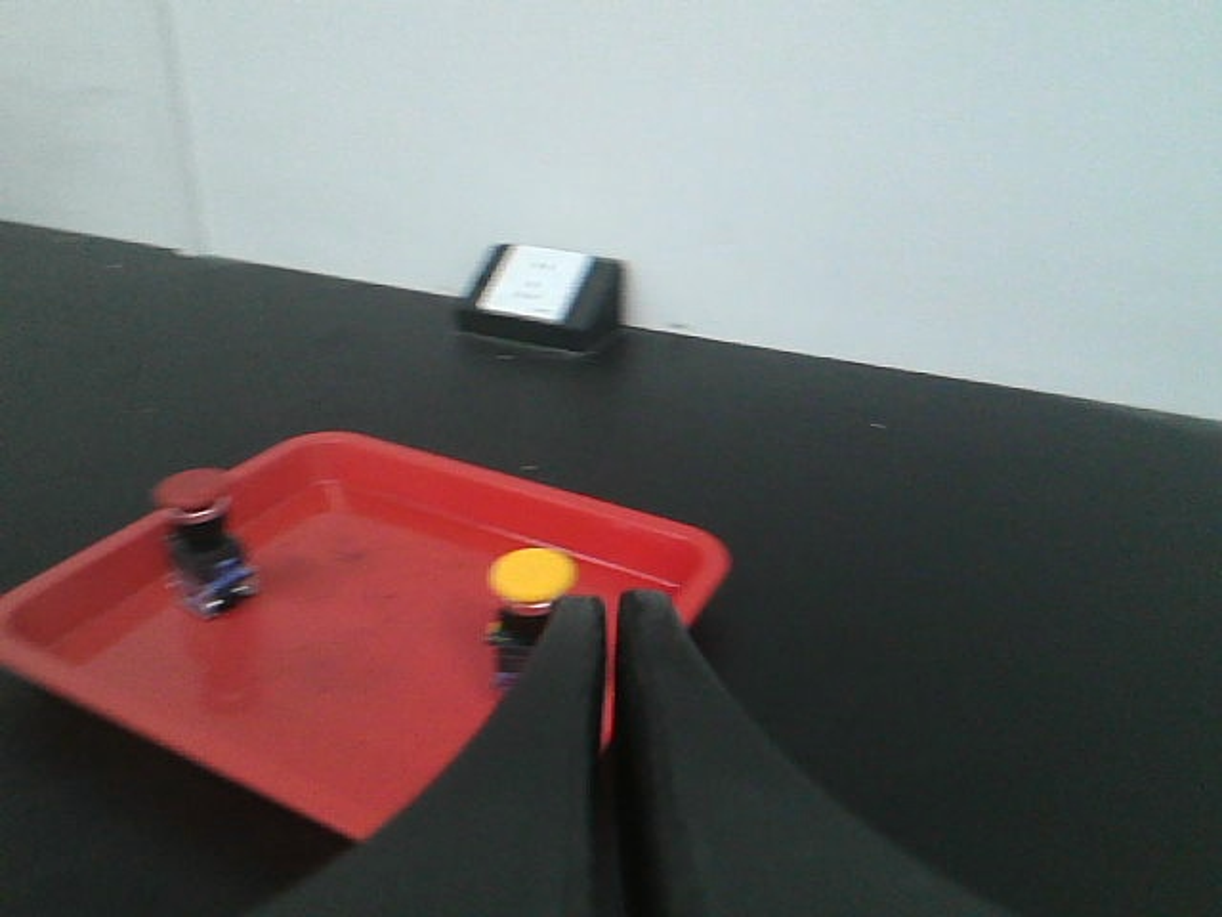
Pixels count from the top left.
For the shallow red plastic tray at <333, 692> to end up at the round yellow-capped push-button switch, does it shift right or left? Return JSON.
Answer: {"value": "right"}
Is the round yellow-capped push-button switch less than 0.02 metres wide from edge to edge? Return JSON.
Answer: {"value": false}
